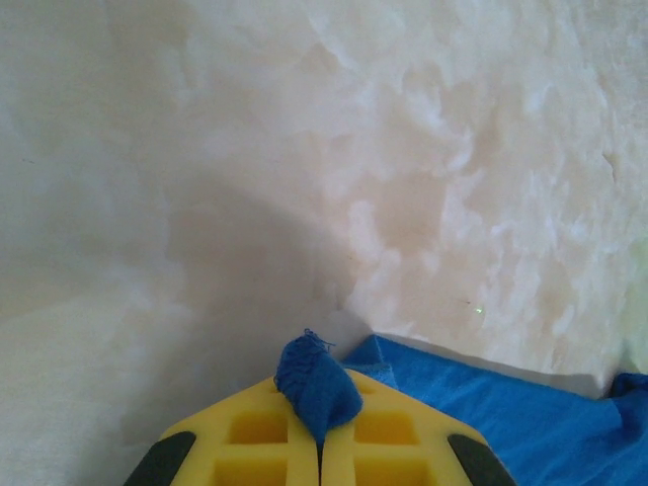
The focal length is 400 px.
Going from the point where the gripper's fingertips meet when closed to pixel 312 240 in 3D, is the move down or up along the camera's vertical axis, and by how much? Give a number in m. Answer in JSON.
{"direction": "up", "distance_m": 0.036}

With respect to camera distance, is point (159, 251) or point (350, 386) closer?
point (350, 386)

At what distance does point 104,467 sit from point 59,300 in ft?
0.17

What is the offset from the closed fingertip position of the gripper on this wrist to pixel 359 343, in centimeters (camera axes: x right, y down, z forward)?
(1.6, 0.4, 6.4)

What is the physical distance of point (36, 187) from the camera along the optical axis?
3.75 inches

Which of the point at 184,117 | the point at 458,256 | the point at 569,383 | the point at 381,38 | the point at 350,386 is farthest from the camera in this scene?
the point at 569,383

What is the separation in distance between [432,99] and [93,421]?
6.37 inches

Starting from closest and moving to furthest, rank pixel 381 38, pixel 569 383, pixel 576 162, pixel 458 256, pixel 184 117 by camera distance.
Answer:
pixel 184 117
pixel 381 38
pixel 458 256
pixel 576 162
pixel 569 383

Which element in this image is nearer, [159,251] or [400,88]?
[159,251]

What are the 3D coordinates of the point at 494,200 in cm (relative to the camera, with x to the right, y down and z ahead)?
(8.6, -2.2, 19.2)

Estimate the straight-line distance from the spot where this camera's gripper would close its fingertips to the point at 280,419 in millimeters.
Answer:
23

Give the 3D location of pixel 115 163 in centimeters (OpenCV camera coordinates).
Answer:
(-5.3, -2.2, 10.4)

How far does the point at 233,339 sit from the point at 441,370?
103 millimetres

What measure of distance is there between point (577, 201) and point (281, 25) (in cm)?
20.5

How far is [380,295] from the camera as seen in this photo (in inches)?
6.29

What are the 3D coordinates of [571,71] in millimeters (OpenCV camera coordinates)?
(137, -94, 213)

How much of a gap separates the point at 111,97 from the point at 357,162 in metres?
0.08

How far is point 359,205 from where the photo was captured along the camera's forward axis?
148 millimetres

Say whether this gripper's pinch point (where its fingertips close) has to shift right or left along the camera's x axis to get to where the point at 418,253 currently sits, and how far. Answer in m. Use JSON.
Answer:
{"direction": "right", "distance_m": 0.042}

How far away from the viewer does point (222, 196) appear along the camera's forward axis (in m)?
0.12

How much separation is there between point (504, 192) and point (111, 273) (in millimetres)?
175

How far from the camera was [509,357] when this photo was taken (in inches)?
8.60

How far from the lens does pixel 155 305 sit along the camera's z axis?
4.48 inches

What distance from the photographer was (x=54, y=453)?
0.10m

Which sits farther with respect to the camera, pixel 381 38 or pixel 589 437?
pixel 589 437

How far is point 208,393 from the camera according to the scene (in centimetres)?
12.6

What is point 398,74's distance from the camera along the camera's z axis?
5.89 inches
